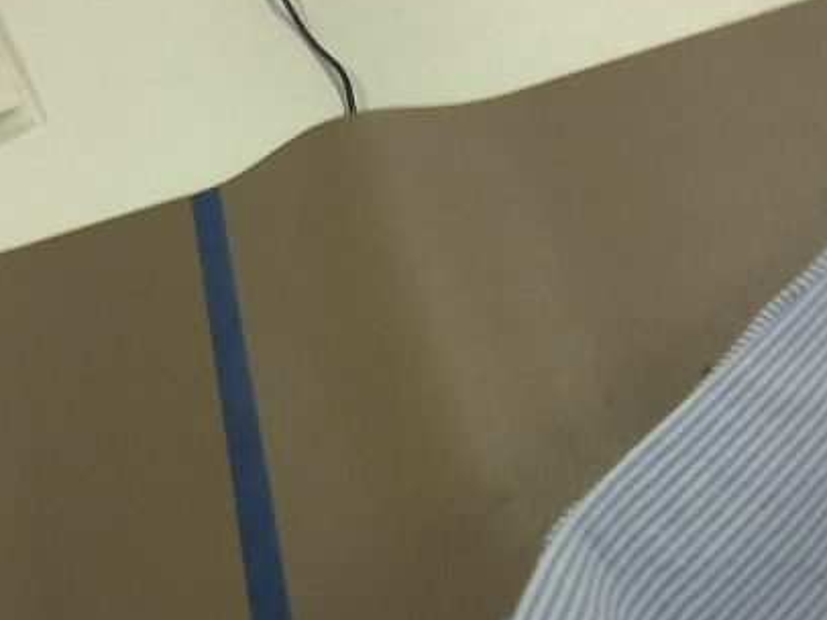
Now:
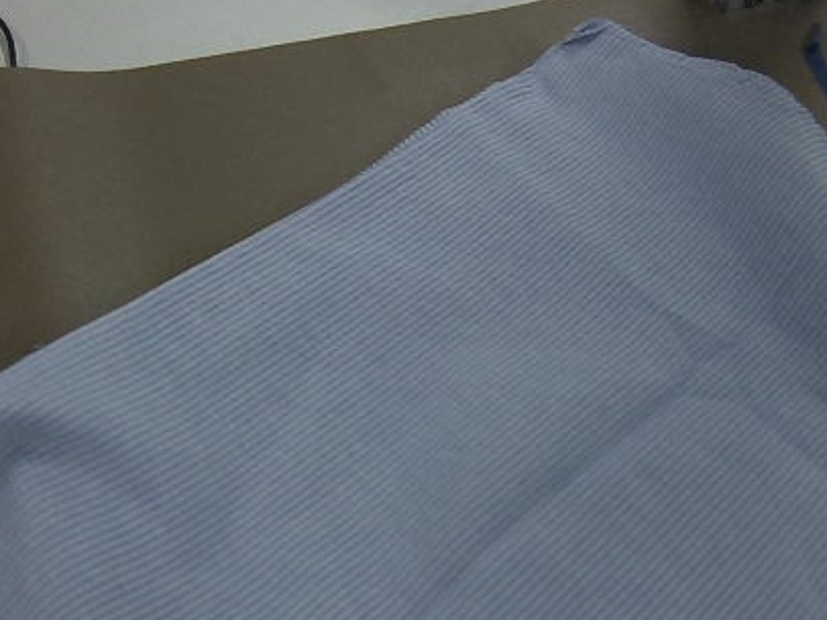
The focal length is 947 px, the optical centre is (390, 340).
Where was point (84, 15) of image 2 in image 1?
[420, 42]
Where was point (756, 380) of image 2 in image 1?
out of view
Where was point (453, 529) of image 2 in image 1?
out of view
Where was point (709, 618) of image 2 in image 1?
out of view
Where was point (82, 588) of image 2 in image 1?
out of view
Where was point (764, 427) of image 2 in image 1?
out of view
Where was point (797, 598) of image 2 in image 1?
out of view
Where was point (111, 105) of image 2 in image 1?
[492, 145]
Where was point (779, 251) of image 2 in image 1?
out of view
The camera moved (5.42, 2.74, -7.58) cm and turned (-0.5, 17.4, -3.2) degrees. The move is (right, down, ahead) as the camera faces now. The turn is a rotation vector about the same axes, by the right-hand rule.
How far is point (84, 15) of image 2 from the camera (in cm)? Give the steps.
Same point in image 1: (420, 42)
Lens distortion: small
Corrected for the turn = (420, 42) rotated by (0.5, -17.4, 3.2) degrees = (144, 16)
Disparity in x = 144 - 84 = 60 px
Pixels from centre = 144 - 390 = -246 px
Depth = (focal length * move right - pixels from centre * move ahead) / disparity = (947 * 5.42 - (-246) * (-7.58)) / 60 = (5132.74 - 1864.68) / 60 = 3268.06 / 60 = 54.5 cm
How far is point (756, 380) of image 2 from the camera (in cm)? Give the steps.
Same point in image 1: out of view, so can't triangulate
Depth ≈ 33.4 cm
